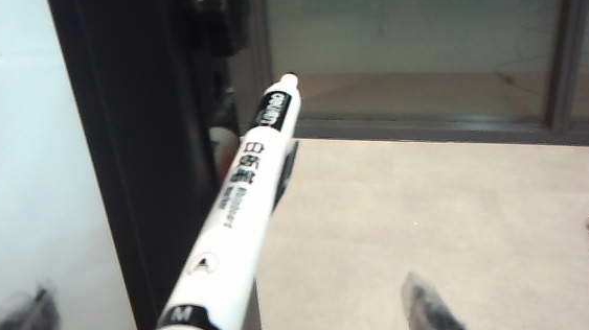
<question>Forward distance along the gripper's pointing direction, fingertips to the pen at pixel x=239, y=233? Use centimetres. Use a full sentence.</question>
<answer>Ignoring sideways offset, the pen at pixel x=239, y=233 is ahead of the fingertips along the tool axis by 2.0 centimetres.</answer>
